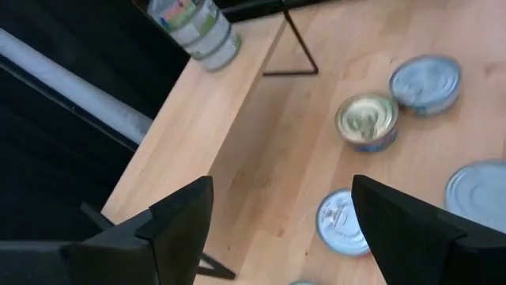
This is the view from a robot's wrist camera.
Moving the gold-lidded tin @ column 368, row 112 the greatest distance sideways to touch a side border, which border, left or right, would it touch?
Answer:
left
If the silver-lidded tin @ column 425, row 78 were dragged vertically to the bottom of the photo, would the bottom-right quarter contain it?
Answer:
yes
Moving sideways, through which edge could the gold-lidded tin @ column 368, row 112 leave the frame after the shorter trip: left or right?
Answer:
right
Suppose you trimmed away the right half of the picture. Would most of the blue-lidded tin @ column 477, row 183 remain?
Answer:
no
